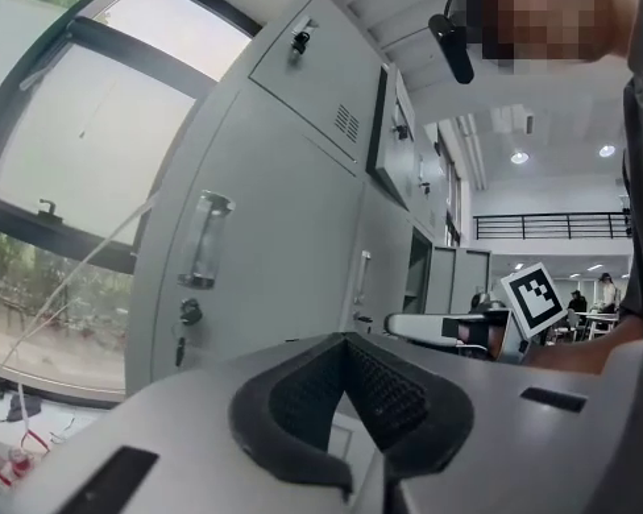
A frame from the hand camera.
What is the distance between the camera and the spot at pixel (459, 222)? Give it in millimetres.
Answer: 4782 mm
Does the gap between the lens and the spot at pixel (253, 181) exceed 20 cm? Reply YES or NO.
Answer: YES
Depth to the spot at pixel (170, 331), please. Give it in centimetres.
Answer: 19.1 cm
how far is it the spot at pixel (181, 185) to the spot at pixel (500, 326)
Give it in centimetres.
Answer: 36.2 cm
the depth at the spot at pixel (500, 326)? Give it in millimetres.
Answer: 150 mm
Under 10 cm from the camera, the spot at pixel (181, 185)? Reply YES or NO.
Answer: NO
